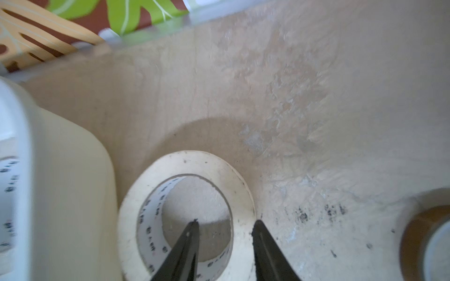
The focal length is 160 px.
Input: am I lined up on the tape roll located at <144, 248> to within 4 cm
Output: No
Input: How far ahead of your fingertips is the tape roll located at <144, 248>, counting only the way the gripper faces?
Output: 0.019 m
